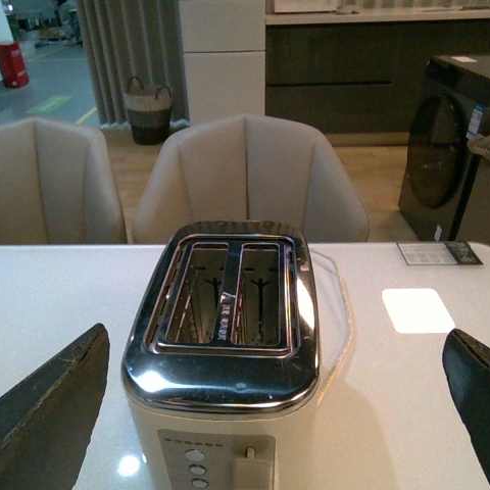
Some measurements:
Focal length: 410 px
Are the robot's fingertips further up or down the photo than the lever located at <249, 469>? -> up
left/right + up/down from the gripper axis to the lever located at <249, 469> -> 0.1 inches left and 8.1 inches down
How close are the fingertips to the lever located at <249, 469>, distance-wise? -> 8.9 inches
